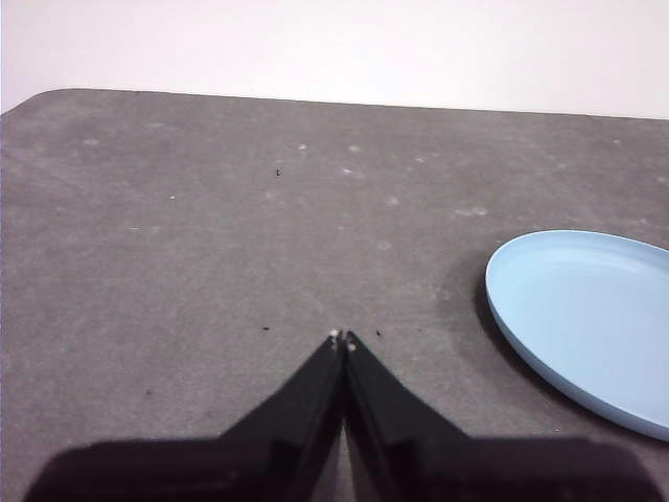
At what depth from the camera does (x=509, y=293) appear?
349 mm

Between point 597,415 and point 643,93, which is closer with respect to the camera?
point 597,415

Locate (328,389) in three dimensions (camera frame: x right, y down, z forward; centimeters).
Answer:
(-0.3, 2.8, 9.8)

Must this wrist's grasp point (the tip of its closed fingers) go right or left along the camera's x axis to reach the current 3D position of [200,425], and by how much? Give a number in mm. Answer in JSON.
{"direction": "left", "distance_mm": 73}

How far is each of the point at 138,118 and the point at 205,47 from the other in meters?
0.16

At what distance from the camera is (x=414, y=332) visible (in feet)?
1.04

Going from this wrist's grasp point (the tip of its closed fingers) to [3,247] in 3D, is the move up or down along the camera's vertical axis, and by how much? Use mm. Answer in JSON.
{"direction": "up", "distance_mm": 30}

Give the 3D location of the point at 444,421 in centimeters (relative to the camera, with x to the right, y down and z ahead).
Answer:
(1.8, 3.0, 8.5)

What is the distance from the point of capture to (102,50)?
683 millimetres

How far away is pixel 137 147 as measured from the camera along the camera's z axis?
0.54 m

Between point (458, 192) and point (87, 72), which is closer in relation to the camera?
point (458, 192)

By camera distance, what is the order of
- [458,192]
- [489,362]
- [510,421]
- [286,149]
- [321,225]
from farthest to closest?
[286,149]
[458,192]
[321,225]
[489,362]
[510,421]

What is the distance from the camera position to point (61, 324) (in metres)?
0.30

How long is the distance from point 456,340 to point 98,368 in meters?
0.22

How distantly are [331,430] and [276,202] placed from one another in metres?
0.37

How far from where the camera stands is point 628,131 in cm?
74.6

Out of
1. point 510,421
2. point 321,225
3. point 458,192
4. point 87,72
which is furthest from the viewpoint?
point 87,72

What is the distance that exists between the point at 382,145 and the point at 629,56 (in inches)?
18.28

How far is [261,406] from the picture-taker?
90mm

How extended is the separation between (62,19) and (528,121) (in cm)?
69.3

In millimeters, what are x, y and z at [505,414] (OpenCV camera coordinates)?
(91, 91, 266)

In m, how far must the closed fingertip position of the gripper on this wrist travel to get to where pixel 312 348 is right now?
0.17

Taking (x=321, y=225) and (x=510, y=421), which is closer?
(x=510, y=421)

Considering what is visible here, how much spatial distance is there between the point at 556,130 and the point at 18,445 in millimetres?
741

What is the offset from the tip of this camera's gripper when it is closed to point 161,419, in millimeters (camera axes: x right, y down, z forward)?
(-93, 59, 113)

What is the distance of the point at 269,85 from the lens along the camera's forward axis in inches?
28.97

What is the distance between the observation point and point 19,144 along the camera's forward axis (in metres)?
0.52
